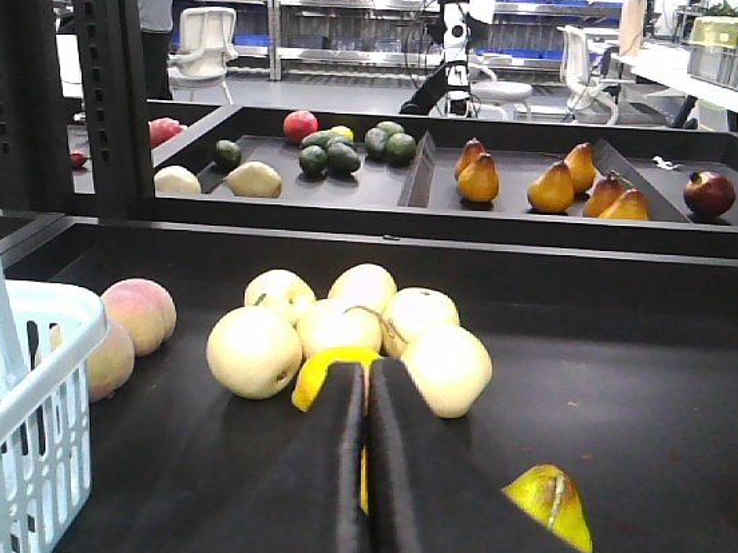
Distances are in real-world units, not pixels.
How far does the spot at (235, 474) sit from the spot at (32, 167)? 55.1 cm
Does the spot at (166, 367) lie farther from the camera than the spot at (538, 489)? yes
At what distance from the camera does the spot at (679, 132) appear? 150.6 cm
